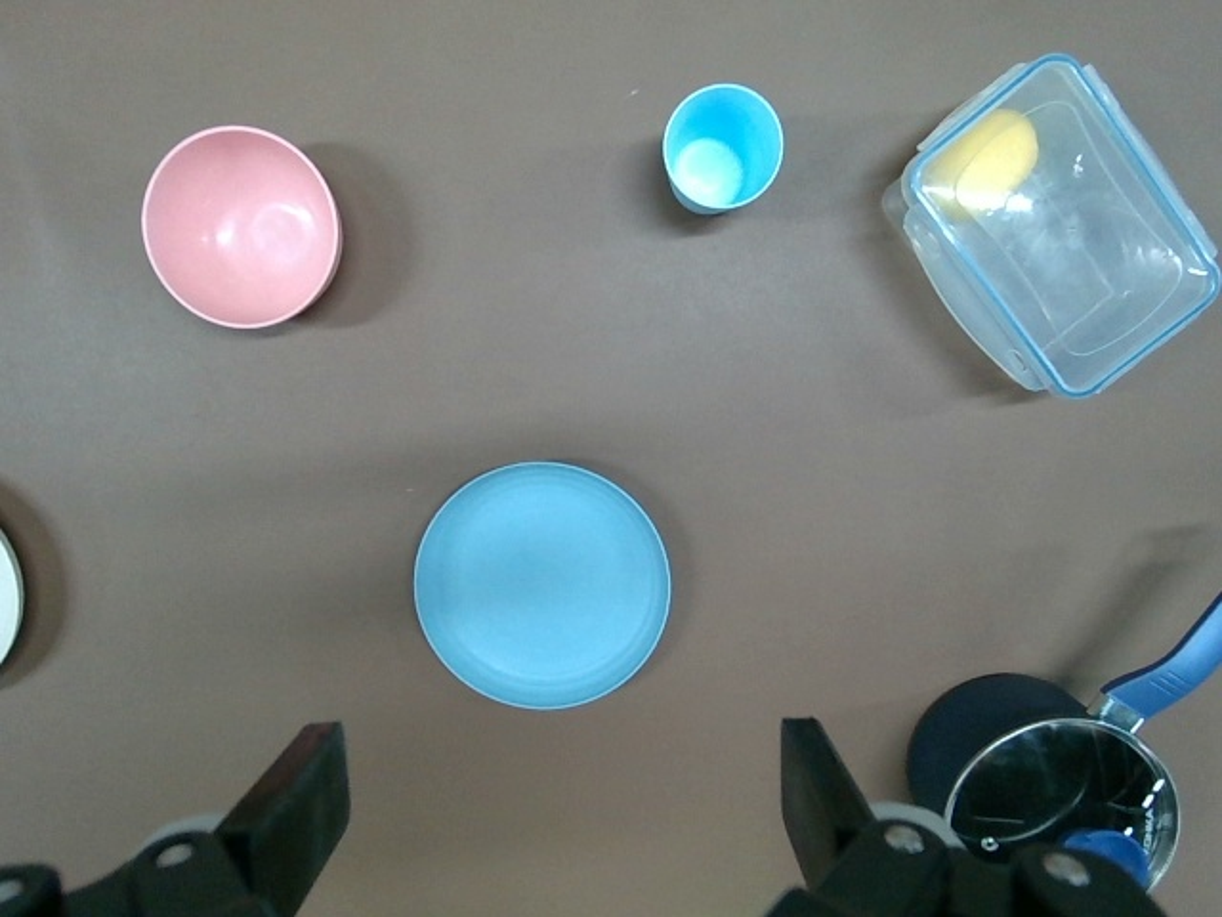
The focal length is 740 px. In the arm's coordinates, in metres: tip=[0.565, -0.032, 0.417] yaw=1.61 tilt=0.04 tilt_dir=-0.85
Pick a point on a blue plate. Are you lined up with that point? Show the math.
Blue plate: at (541, 562)
Going straight down, the gripper lands at: (612, 462)
Error right in the image: about -0.058 m
Error up in the image: about -0.080 m
Image right, in the arm's axes = (cos(yaw), sin(yaw)) = (cos(1.61), sin(1.61)) = (-0.039, 0.999)
Image up, in the arm's axes = (-sin(yaw), cos(yaw)) = (-0.999, -0.039)
Move = error right * image right + error up * image up = -0.058 * (-0.039, 0.999) + (-0.080) * (-0.999, -0.039) = (0.082, -0.055) m
New position = tip + move = (0.565, -0.032) + (0.082, -0.055) = (0.647, -0.087) m
Length of the move = sqrt(0.082^2 + (-0.055)^2) = 0.099 m
Lined up (within 0.02 m)? 0.099 >= 0.02, so no
